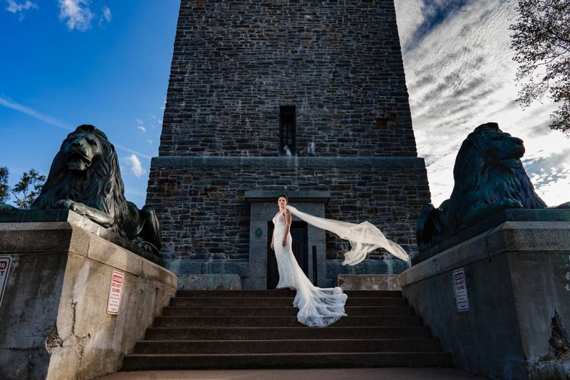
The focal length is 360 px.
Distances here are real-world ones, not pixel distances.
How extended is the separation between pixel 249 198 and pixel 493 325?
760 centimetres

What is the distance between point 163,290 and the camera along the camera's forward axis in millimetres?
5426

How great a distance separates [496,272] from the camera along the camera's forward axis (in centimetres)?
317

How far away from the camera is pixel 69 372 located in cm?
304

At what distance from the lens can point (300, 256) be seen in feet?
32.7

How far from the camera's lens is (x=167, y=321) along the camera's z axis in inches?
197

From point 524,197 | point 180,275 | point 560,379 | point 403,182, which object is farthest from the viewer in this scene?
point 403,182

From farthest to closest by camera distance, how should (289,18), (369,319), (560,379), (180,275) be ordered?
(289,18) → (180,275) → (369,319) → (560,379)

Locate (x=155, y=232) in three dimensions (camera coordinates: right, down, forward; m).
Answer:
(-1.93, 0.64, 5.29)

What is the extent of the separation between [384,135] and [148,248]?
848 centimetres

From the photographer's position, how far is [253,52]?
12.2 metres

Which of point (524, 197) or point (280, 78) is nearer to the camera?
point (524, 197)

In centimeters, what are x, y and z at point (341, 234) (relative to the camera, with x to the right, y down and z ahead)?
(112, 87, 704)

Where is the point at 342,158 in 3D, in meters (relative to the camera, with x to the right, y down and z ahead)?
(1.77, -0.99, 10.96)

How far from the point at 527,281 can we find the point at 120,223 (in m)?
4.24

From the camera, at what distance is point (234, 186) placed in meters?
10.6

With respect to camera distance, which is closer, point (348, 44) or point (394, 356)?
point (394, 356)

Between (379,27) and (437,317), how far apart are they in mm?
11050

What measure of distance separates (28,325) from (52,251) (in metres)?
0.61

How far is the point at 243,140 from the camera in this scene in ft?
36.9

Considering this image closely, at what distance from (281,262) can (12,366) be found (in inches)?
175

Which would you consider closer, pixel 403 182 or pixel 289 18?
pixel 403 182

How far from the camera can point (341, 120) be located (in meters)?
11.5
